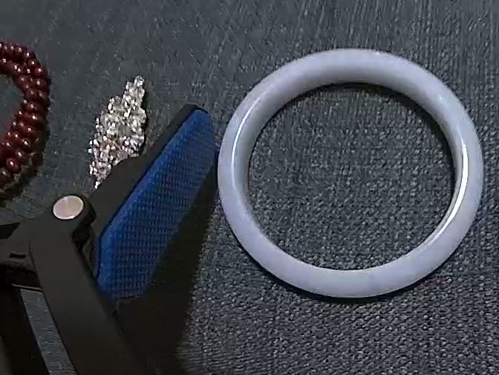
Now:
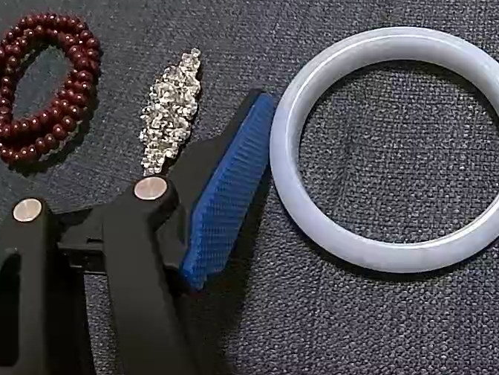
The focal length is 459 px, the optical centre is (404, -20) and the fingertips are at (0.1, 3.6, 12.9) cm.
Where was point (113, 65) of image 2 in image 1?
[61, 94]
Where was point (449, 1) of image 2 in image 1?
[393, 18]
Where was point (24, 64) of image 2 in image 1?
out of view
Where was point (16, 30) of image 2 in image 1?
out of view
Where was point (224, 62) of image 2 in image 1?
[169, 90]
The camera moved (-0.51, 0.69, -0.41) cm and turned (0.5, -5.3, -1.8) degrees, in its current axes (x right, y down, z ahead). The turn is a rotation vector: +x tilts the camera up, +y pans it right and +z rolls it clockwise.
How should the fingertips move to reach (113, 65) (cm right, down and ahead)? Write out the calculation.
In image 1: (61, 94)
Lens distortion: too large to triangulate
Depth by eye ≈ 13.7 cm
Right of the camera ≈ -10.3 cm
Down from the camera ≈ 3.0 cm
From the fingertips = (right, down, depth) − fingertips = (-10.3, 3.0, 13.7) − (0.1, 3.6, 12.9) = (-10.4, -0.6, 0.8) cm
Would the fingertips close on that exact spot? no
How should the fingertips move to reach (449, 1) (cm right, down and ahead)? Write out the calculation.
In image 1: (393, 18)
Lens distortion: small
Without the rotation = (393, 18) rotated by (-0.5, 5.3, 1.8) degrees = (434, 22)
Shift in y = 22 − 1 = 21 px
Pixels from centre = 22 − (-20) = 42 px
Depth = (focal length × move down − pixels from centre × move ahead) / shift = (459 × 0.69 − 42 × (-0.41)) / 21 = (316.71 − (-17.22)) / 21 = 333.93 / 21 = 15.9 cm
Right of the camera = (x − centre x) × depth / focal length = (449 − 404) × 15.9 / 459 = 1.6 cm
Down from the camera = (y − centre y) × depth / focal length = (1 − (-20)) × 15.9 / 459 = 0.7 cm
From the fingertips = (right, down, depth) − fingertips = (1.6, 0.7, 15.9) − (0.1, 3.6, 12.9) = (1.5, -2.9, 3.0) cm
Would the fingertips close on that exact spot? no
